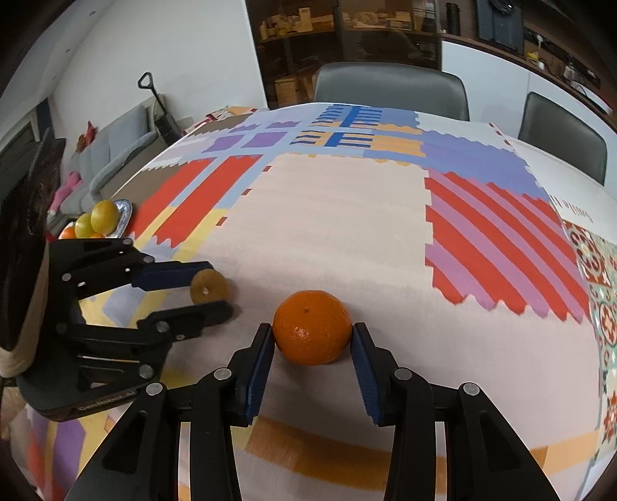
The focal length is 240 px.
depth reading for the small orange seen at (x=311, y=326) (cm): 10.2
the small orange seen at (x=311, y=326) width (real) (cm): 3.8
